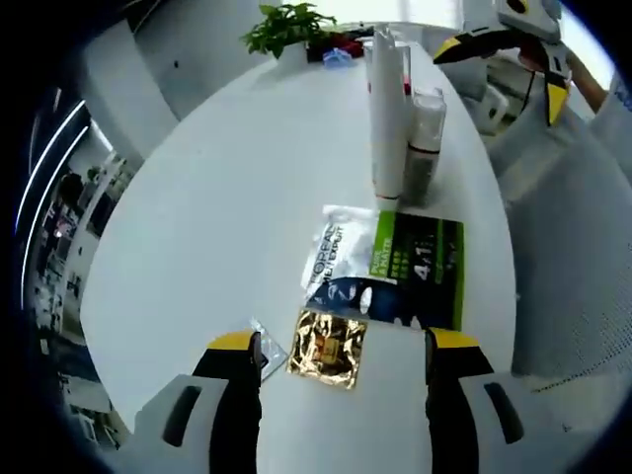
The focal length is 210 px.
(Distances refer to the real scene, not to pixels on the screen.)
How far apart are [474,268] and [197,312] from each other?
316 millimetres

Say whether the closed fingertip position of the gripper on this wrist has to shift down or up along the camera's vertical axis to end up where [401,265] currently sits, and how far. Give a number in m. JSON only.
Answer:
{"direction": "up", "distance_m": 0.030}

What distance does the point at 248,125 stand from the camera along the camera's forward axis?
16.05 inches

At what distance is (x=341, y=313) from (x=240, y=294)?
11.3cm

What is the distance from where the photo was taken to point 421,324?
0.164 m

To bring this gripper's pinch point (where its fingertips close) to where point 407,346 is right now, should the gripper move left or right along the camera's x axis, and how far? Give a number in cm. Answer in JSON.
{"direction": "right", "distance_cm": 6.4}

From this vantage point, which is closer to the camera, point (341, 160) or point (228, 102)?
point (341, 160)

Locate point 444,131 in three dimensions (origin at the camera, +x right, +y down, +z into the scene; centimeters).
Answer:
(18.4, -18.9, 28.3)

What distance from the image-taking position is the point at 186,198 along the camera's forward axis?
1.045ft

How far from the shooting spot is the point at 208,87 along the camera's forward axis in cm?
172.2

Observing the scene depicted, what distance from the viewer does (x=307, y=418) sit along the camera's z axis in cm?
13.9

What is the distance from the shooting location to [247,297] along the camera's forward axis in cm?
20.6

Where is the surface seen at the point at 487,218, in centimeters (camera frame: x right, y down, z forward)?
(17.8, -2.9, 19.9)

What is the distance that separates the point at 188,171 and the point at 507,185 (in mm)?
615

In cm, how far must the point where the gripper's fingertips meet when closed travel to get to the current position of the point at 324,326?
6.1

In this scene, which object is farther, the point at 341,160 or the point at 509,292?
the point at 341,160

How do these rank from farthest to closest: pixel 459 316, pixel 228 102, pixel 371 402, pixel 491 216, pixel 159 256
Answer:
1. pixel 228 102
2. pixel 159 256
3. pixel 491 216
4. pixel 459 316
5. pixel 371 402

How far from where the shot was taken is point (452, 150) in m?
0.259

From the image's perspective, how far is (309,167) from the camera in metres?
0.283

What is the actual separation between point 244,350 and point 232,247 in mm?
189

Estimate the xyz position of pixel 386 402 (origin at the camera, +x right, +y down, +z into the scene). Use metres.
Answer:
(0.043, 0.136, 0.137)

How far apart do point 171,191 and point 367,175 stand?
425 mm

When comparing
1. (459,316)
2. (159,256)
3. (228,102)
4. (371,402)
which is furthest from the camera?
(228,102)

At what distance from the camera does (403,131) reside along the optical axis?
0.132 m

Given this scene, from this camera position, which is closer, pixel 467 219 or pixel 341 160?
pixel 467 219

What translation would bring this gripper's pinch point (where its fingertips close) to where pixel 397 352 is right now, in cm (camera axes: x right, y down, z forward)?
(5.5, 4.3, 3.4)

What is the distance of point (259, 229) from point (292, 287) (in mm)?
91
